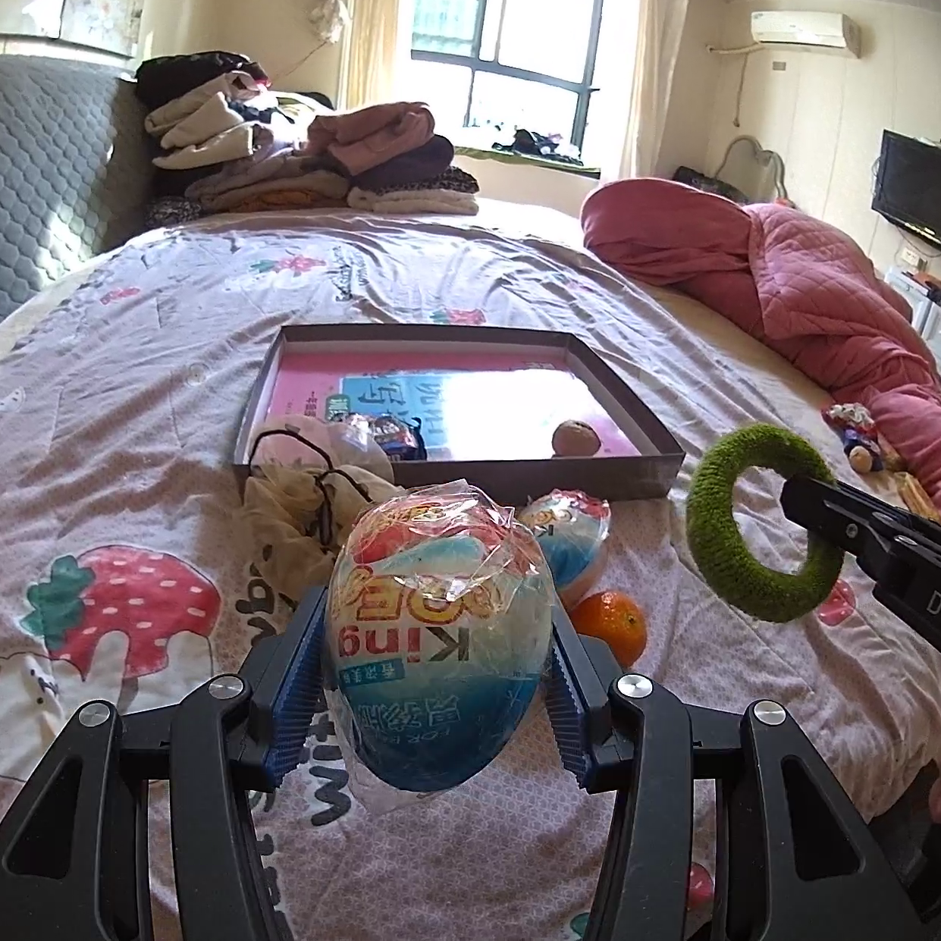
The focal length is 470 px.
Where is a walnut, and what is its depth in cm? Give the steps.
Pixel: (575, 438)
Edge pixels: (551, 439), (600, 439)
Apparent span = 600 − 551 = 49 px
Actual span ≈ 3.5 cm
Depth = focal length × actual span / apparent span = 470 × 3.5 / 49 = 33.6 cm
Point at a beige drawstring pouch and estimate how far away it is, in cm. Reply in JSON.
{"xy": [291, 517], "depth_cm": 22.5}
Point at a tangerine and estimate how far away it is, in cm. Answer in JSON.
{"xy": [610, 622], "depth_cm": 19.9}
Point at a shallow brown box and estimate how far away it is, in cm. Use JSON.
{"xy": [654, 478], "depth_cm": 30.7}
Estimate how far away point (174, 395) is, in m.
0.351
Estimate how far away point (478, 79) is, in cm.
254.7
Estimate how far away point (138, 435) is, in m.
0.306
